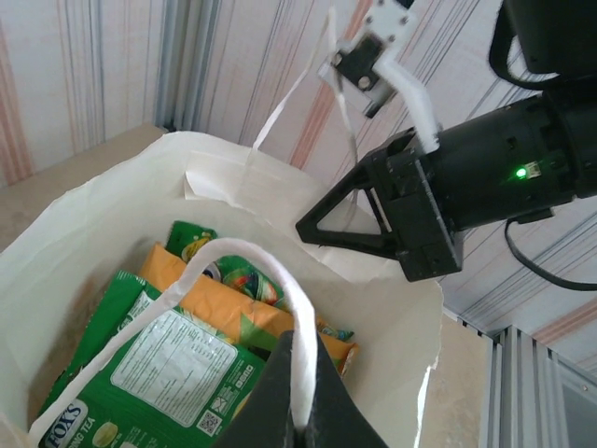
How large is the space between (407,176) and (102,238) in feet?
0.617

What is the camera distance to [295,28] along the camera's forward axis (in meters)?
0.530

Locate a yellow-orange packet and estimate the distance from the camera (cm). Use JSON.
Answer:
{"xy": [233, 313], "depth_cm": 25.3}

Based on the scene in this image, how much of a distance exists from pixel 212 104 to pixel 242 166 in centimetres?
47.2

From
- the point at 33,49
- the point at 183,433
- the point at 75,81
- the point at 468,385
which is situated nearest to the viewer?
the point at 183,433

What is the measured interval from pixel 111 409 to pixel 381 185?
0.665 ft

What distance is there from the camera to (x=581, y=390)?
587 mm

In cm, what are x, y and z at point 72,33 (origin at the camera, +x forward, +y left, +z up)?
(44.2, 27.3, 23.2)

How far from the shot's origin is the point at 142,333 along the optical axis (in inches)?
8.61

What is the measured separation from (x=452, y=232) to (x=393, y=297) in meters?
0.081

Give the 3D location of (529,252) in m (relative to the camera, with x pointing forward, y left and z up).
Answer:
(0.555, -0.361, -0.047)

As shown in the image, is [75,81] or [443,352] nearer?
[75,81]

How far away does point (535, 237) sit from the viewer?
0.539 metres

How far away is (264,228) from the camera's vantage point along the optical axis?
26.8 centimetres

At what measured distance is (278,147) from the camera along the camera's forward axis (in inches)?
25.69

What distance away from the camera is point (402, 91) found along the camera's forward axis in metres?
0.180

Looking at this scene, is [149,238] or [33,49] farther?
[33,49]

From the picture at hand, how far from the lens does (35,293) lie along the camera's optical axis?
198mm
